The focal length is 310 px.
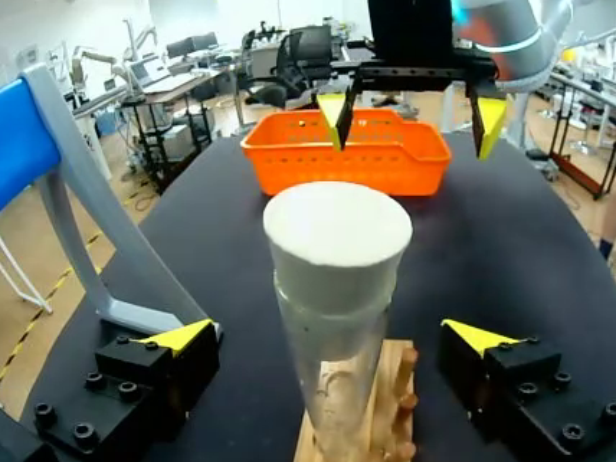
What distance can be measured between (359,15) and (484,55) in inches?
198.70

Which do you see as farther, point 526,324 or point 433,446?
point 526,324

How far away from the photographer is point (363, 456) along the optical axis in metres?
0.167

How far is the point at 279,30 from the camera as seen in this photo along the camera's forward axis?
151.45 inches

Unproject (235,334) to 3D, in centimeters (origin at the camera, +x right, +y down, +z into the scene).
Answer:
(-7.0, 10.0, 27.8)

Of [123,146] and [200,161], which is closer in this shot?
[200,161]

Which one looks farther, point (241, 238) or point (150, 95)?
point (150, 95)

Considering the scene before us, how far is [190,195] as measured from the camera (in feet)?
1.612

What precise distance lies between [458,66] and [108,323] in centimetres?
43.5

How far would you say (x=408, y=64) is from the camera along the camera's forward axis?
0.675ft

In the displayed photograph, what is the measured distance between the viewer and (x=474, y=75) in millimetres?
188

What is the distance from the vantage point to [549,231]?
32.8 cm

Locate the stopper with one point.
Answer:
[338,246]

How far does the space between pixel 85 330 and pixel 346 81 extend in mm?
387

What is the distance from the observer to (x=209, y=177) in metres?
0.532

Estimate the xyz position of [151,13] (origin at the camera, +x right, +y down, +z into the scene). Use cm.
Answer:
(-315.2, -415.4, 425.7)

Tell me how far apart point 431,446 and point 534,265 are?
244 mm

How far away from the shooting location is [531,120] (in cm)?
270.4
